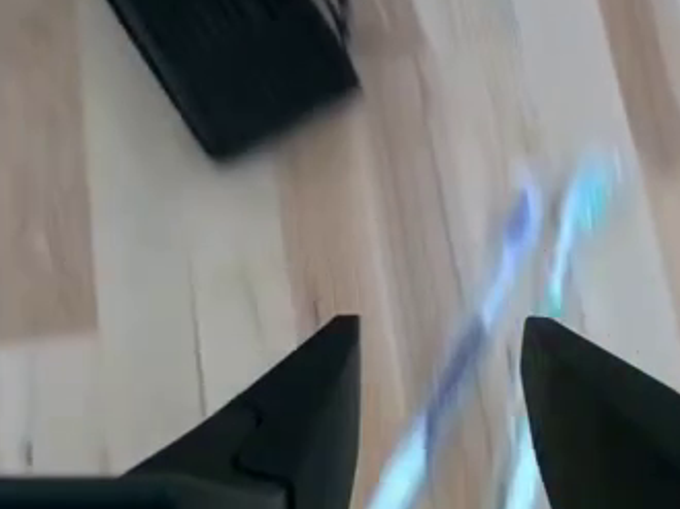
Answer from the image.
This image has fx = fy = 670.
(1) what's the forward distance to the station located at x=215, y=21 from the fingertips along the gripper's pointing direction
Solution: 23.7 cm
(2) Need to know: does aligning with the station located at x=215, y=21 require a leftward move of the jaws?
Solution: yes
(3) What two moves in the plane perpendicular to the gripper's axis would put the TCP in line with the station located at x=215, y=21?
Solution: left: 8.9 cm / up: 3.6 cm
